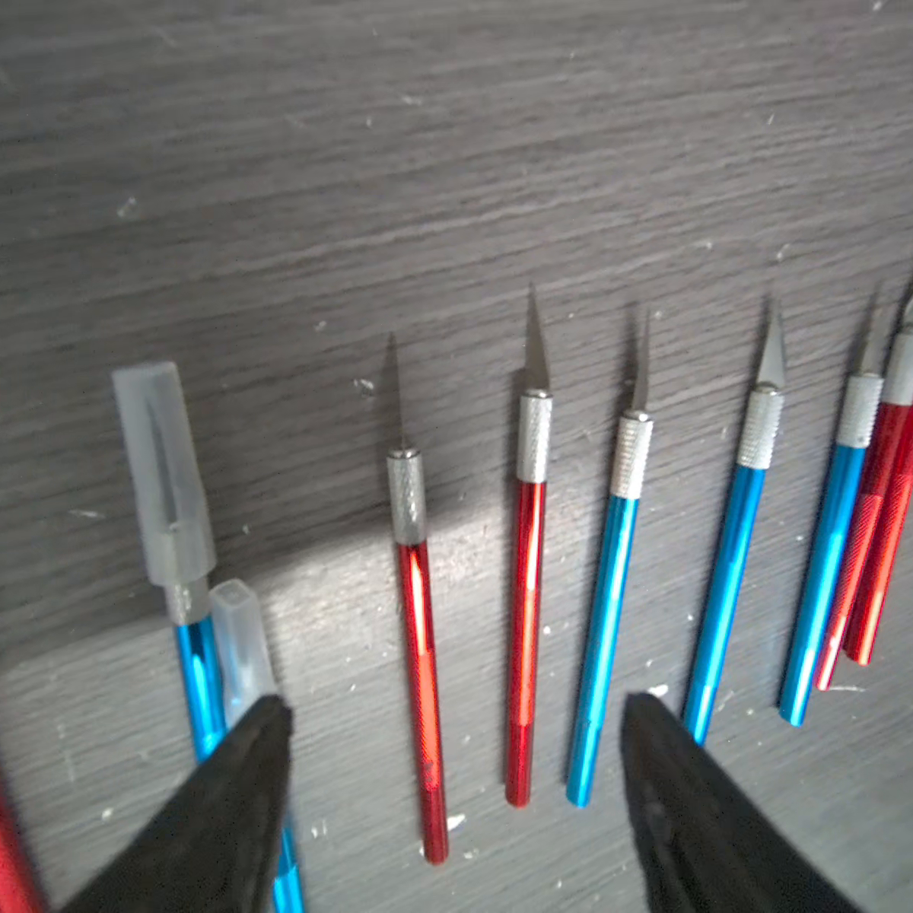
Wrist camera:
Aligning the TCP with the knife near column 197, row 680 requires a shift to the left.
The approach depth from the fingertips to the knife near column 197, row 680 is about 0.5 in.
